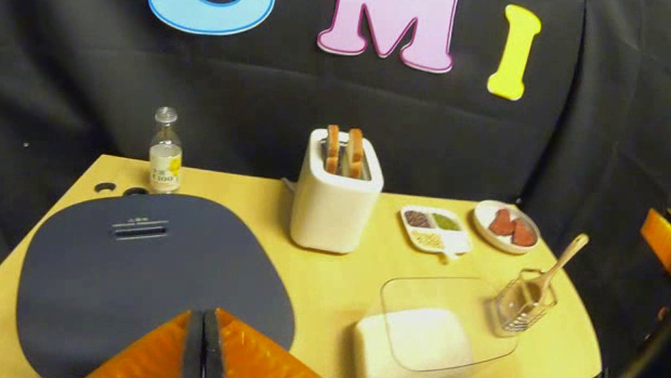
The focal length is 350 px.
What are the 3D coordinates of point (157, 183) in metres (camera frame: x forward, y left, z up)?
(0.614, 0.346, 0.008)

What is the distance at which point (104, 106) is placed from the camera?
2.072ft

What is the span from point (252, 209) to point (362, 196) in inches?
9.33

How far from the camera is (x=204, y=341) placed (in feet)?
0.392

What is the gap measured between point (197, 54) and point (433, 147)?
63.7 centimetres

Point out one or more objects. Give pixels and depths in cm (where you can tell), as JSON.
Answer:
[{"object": "dark blue-grey rice cooker", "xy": [149, 275], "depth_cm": 23.5}, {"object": "rice container", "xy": [425, 333], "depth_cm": 46.8}, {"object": "wire holder", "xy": [523, 301]}, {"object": "spoon handle", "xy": [564, 258]}]

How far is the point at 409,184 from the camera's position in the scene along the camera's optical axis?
0.939 meters

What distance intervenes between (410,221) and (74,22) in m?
0.898

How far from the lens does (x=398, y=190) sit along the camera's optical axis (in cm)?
93.9

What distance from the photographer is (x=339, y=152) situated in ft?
2.052

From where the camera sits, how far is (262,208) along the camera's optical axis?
26.57 inches

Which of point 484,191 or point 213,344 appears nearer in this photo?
point 213,344

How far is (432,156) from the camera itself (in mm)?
908

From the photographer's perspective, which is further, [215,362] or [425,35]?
[425,35]

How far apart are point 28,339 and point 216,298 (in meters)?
0.146

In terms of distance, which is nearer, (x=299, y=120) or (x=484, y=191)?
(x=299, y=120)

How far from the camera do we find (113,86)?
2.013 ft

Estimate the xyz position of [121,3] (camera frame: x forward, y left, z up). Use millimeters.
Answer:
(525, 416, 450)
